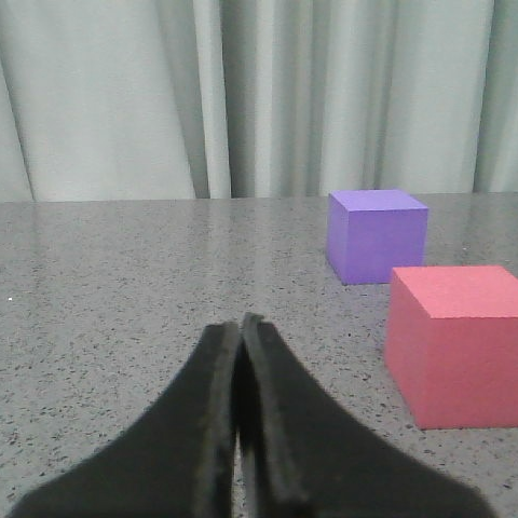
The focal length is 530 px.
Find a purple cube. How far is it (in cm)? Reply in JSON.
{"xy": [378, 227], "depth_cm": 39.3}
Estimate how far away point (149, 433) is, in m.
0.072
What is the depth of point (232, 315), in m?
0.361
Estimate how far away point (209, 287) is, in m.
0.405
